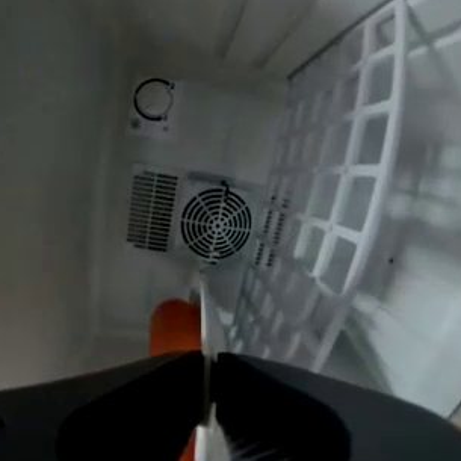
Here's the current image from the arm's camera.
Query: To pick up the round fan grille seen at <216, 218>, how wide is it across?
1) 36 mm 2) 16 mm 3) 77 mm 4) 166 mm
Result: 3)
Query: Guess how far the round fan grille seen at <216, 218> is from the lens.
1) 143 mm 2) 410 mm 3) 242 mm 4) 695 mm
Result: 3)
